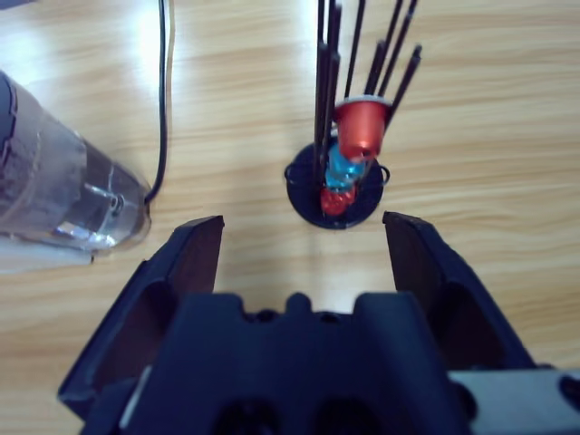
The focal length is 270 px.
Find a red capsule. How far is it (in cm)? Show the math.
Location: (361, 117)
Opposite edges: (359, 97), (370, 159)
Size in pixels = √((370 − 359)² + (159 − 97)²) = 63 px
Actual size ≈ 3.5 cm
Depth = focal length × actual size / size in pixels = 270 × 3.5 / 63 = 15.0 cm
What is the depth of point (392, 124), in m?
0.33
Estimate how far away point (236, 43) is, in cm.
35.5
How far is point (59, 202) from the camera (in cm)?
19.3
